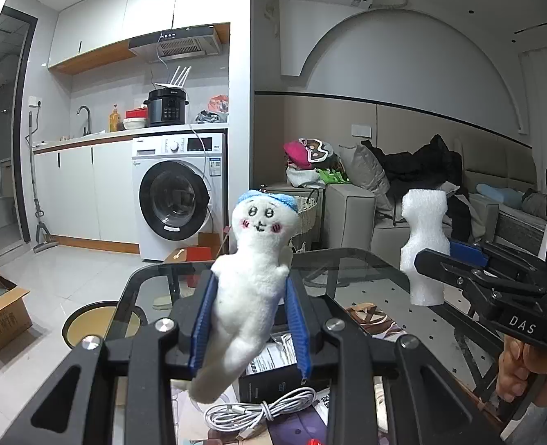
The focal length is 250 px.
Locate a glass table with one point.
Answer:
[355, 267]

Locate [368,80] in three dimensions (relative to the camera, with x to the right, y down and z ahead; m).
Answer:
(0.825, -1.172, 1.760)

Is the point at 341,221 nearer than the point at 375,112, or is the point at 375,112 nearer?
the point at 341,221

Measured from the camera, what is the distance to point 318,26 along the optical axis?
157.6 cm

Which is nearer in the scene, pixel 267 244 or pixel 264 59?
pixel 267 244

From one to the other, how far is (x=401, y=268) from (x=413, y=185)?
1.439m

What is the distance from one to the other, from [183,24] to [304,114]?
1.159 meters

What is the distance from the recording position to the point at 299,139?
1807mm

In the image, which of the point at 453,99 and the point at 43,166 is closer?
the point at 43,166

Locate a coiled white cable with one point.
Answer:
(261, 411)

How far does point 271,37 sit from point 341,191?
4.578 feet

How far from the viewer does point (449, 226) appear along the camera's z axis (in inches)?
52.41

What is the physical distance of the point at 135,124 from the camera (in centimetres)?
140.5

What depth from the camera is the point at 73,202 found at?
1498 mm

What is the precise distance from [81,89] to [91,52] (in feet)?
1.798

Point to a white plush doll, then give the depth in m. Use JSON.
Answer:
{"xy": [253, 280], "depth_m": 0.107}

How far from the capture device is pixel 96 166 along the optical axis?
4.688ft

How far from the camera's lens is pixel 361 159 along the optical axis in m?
1.349

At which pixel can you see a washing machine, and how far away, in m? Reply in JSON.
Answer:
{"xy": [179, 194], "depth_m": 1.468}

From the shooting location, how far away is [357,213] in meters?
1.272

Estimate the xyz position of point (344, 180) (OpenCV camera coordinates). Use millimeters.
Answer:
(496, -285, 1678)
